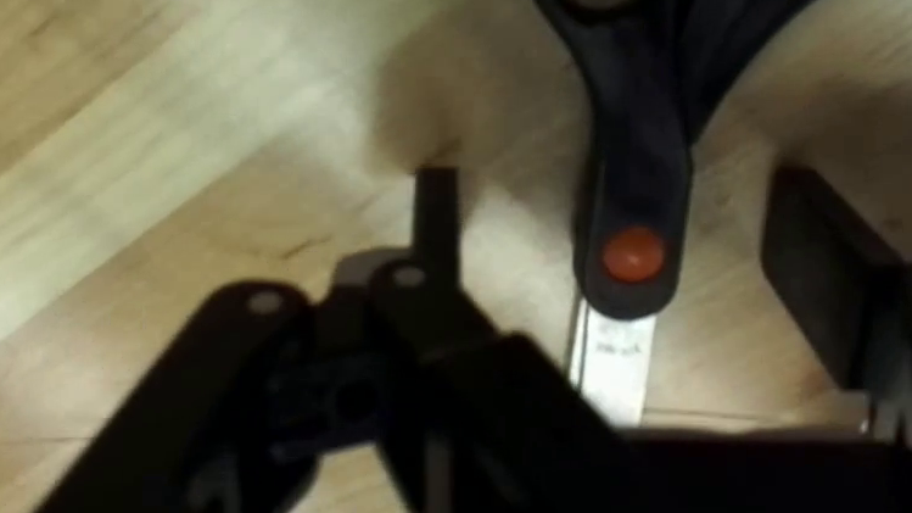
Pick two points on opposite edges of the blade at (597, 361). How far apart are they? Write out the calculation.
True size ≈ 1.6 cm
Edge pixels: (569, 358), (648, 369)
Size in the image = √((648 − 569)² + (369 − 358)²) = 80 px
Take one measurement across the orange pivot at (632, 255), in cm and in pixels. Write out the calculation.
True size ≈ 1.2 cm
Edge pixels: (600, 255), (665, 255)
Size in the image = 665 − 600 = 65 px
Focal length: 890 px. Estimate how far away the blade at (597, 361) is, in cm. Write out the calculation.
Depth = focal length × true size / size in the image = 890 × 1.6 / 80 = 17.8 cm
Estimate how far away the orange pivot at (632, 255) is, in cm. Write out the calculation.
Depth = focal length × true size / size in the image = 890 × 1.2 / 65 = 16.4 cm
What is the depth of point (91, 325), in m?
0.19
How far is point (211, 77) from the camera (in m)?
0.17
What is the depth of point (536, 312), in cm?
18.1
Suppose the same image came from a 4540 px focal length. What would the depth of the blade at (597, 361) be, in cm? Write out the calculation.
Depth = focal length × true size / size in the image = 4540 × 1.6 / 80 = 90.8 cm
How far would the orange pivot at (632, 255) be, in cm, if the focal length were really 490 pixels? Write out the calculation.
Depth = focal length × true size / size in the image = 490 × 1.2 / 65 = 9.0 cm
